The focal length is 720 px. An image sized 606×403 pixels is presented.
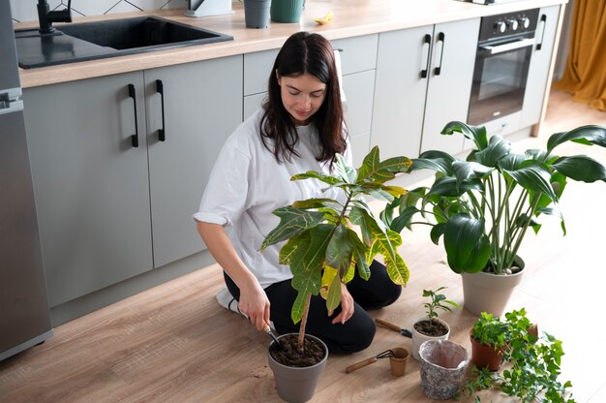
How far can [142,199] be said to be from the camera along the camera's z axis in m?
2.41

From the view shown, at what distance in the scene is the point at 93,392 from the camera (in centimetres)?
204

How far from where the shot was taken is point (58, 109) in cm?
209

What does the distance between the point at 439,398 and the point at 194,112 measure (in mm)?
1227

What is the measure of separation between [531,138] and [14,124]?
132 inches

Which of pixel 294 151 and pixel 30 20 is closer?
pixel 294 151

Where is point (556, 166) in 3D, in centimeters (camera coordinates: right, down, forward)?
(78, -11, 220)

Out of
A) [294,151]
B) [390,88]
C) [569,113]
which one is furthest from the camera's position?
[569,113]

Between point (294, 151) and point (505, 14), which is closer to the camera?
point (294, 151)

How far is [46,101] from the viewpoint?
6.75 feet

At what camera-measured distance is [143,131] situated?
91.7 inches

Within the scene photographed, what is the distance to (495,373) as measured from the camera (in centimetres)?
219

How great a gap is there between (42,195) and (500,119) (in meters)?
2.68

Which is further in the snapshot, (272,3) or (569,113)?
(569,113)

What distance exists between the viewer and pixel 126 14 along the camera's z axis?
2881 mm

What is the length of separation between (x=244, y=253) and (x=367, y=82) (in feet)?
3.96

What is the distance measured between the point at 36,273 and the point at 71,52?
0.68 meters

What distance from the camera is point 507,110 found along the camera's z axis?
4.03 m

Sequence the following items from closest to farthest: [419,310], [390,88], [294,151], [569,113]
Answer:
[294,151] < [419,310] < [390,88] < [569,113]

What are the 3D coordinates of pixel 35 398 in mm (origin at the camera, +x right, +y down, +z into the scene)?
(-754, 555, 2020)

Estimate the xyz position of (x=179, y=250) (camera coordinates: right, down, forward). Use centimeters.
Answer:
(-45, 18, 261)

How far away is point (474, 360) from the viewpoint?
222 cm

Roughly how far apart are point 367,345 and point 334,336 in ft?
0.41
